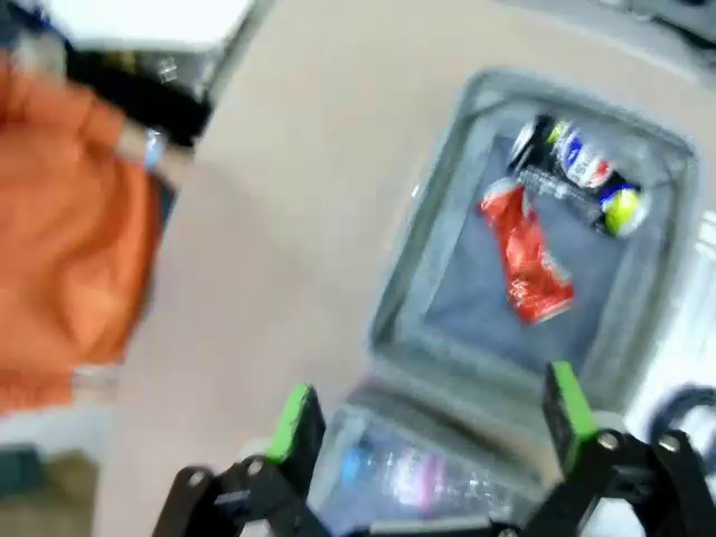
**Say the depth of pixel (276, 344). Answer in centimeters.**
That's 44.4 centimeters.

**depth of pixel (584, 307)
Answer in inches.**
13.3 inches or so.

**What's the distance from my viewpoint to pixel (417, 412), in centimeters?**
Its depth is about 33.9 centimeters.

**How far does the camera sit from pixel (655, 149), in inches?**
Close to 11.6 inches.

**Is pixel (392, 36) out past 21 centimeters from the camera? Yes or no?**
Yes

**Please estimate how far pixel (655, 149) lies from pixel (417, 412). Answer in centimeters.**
Around 32.9 centimeters.

